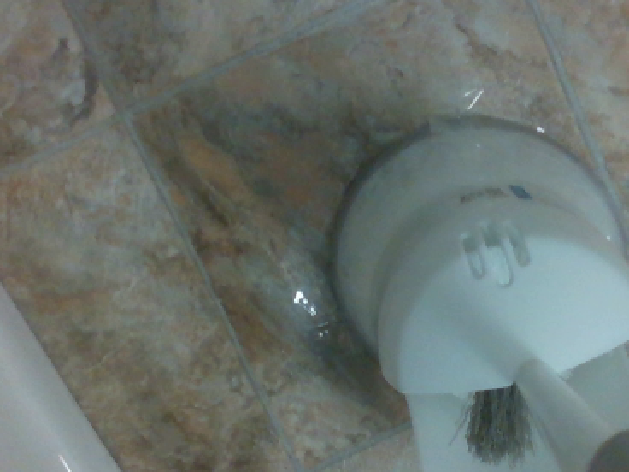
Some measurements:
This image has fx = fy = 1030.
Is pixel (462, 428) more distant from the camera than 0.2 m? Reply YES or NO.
YES.
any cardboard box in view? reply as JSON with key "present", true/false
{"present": false}
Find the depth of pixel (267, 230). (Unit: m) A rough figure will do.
0.50
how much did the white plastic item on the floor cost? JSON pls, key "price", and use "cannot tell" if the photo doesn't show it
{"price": "cannot tell"}
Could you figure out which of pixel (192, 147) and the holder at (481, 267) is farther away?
pixel (192, 147)
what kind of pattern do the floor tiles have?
mottled, marble-like
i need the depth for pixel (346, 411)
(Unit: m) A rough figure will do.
0.52
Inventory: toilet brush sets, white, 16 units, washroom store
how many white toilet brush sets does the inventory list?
The inventory lists 16 units.
